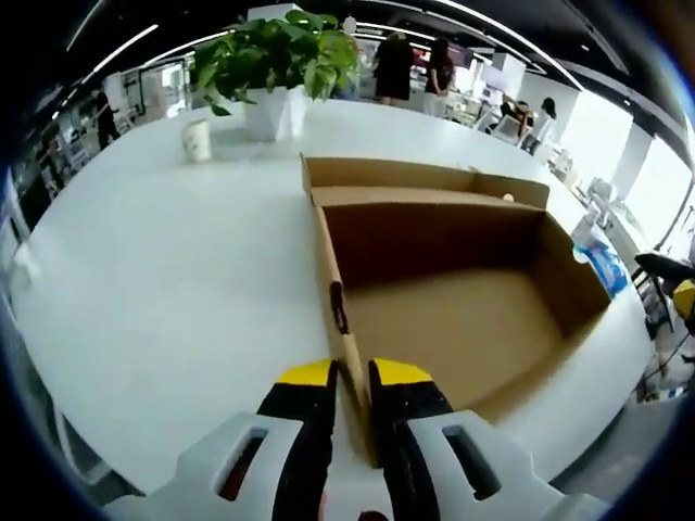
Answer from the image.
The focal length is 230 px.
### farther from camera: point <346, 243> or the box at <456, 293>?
box at <456, 293>

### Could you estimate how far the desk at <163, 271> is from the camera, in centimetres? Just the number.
19.7

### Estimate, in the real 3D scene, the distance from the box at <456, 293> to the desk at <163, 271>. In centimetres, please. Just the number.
32.2

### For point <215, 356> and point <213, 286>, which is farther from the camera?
point <213, 286>

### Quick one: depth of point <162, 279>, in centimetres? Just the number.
19.1

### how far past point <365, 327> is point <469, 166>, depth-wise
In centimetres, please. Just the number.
30.9

